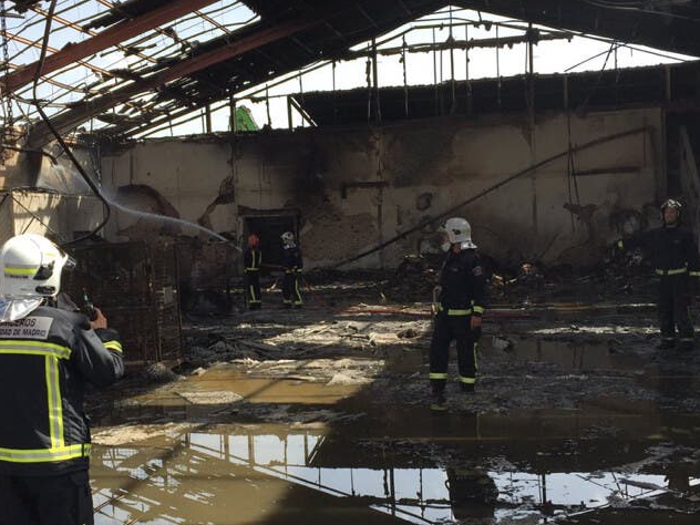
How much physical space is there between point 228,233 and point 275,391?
1541 centimetres

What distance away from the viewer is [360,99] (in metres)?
24.0

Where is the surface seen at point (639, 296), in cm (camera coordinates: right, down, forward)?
(619, 74, 1834)

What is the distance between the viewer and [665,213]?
1084 centimetres

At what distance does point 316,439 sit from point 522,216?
16870mm

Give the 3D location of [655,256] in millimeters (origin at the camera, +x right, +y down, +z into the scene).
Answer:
(3913, -65, 11053)

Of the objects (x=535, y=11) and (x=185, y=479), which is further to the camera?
(x=535, y=11)

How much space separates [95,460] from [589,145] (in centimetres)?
1871

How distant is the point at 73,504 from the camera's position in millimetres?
3555

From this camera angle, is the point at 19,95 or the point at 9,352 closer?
the point at 9,352

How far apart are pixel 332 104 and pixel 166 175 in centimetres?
533

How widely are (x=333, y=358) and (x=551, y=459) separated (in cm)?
546

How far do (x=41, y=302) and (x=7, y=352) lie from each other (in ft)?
0.88

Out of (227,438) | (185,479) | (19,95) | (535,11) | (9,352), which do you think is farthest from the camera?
(535,11)

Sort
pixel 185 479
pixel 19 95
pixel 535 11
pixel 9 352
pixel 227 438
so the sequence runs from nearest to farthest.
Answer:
1. pixel 9 352
2. pixel 185 479
3. pixel 227 438
4. pixel 19 95
5. pixel 535 11

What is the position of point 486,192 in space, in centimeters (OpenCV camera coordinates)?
(367, -188, 2303)

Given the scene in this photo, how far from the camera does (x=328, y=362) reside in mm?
11070

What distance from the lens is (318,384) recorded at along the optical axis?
380 inches

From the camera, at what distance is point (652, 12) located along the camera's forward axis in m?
17.0

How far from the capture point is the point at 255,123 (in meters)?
24.6

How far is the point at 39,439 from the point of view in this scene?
3494mm

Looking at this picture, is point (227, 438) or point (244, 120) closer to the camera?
point (227, 438)

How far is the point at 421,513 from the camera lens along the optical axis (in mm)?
5163
